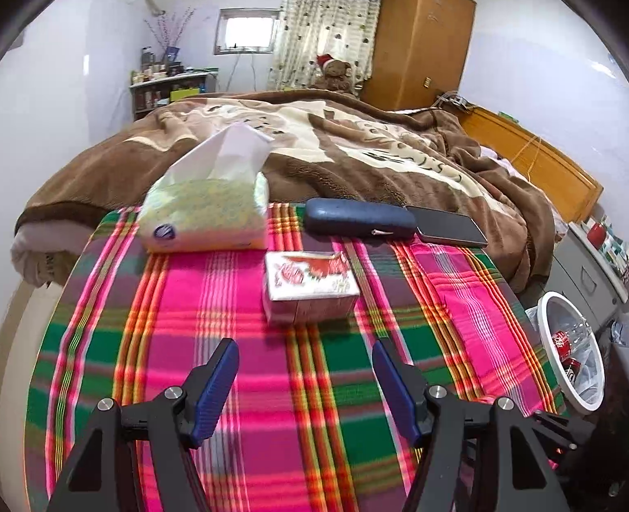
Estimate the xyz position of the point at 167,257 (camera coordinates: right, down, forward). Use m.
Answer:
(-0.154, -0.001, 0.232)

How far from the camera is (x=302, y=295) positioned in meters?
0.18

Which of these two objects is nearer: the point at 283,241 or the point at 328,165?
the point at 283,241

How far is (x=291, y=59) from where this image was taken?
1.80 meters

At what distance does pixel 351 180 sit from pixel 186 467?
494 millimetres

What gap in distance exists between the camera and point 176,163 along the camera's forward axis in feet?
0.68

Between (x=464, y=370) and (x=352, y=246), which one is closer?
(x=464, y=370)

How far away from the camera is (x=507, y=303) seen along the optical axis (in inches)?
10.34

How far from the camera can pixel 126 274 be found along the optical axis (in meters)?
0.20

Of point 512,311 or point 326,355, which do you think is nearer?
point 326,355

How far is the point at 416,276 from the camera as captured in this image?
26.8 cm

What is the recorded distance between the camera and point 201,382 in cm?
7.7

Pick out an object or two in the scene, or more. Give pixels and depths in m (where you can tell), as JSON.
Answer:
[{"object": "cluttered shelf", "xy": [172, 88], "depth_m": 1.559}, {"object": "small window", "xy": [247, 30]}, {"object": "dark blue case", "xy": [360, 223], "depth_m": 0.292}, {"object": "red hat", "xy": [324, 59], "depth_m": 1.866}, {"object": "phone", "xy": [453, 227], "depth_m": 0.359}, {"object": "white bin", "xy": [572, 353]}]

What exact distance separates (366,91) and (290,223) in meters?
2.41

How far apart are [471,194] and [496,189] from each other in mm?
283

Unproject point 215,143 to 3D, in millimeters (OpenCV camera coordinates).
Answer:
(-89, -104, 201)

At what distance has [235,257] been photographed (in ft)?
0.81

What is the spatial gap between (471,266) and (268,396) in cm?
30.8
